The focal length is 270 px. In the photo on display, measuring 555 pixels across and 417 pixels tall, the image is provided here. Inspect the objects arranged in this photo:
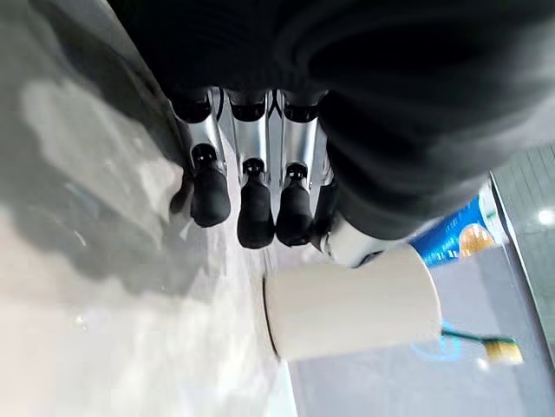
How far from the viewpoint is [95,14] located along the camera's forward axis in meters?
0.073

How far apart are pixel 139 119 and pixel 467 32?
8.8 cm

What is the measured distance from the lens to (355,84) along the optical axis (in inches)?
2.00

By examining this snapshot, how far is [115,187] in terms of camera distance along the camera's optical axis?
71 millimetres

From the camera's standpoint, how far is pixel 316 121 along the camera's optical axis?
0.120 m

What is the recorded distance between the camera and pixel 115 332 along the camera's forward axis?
0.062m

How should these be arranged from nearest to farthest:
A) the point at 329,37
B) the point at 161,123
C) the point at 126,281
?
1. the point at 329,37
2. the point at 126,281
3. the point at 161,123

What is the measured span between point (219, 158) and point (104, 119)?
5.6 centimetres

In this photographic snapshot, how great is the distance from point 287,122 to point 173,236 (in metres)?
0.068

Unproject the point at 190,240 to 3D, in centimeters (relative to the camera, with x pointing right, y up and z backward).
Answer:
(-3.7, -0.6, -10.9)

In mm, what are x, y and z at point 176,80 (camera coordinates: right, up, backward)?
(-29, 39, -75)

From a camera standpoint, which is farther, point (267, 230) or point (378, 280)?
point (378, 280)

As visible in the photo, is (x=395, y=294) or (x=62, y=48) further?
(x=395, y=294)

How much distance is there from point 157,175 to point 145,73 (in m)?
0.038

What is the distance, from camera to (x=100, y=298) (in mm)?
59

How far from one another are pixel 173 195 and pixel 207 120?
0.033 metres

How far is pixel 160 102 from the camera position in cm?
10.7

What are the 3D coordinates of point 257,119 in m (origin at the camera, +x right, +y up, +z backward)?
(-0.011, 0.045, -0.117)

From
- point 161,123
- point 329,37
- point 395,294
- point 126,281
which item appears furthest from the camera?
point 395,294

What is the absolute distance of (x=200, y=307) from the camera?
0.106m

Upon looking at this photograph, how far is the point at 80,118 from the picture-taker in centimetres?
6.2

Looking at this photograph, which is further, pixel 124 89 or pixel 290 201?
pixel 290 201

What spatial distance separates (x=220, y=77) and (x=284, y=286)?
19.7cm
